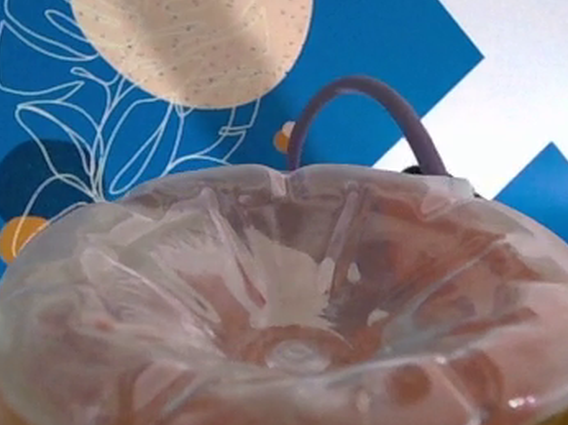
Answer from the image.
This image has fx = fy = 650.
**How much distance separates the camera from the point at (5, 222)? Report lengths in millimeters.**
643

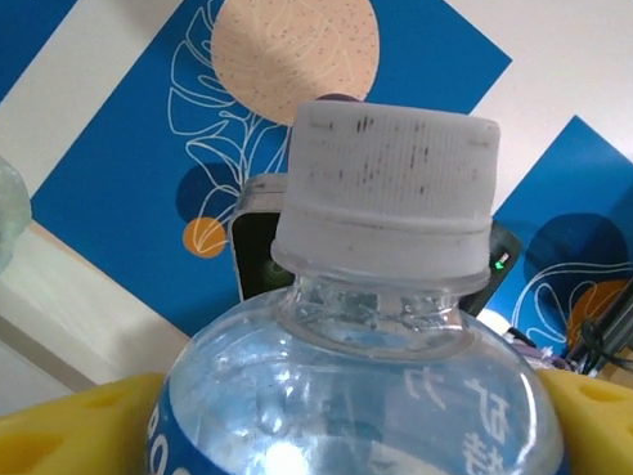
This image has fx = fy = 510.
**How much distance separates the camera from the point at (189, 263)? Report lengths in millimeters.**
748

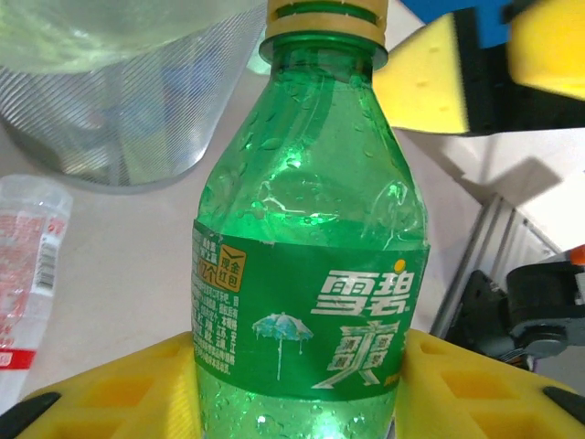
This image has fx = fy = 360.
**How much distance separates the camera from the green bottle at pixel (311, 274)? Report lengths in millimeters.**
69

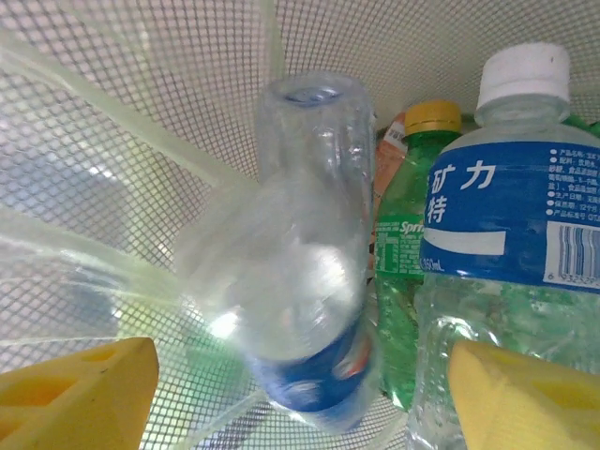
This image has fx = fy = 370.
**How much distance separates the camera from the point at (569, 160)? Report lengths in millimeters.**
114

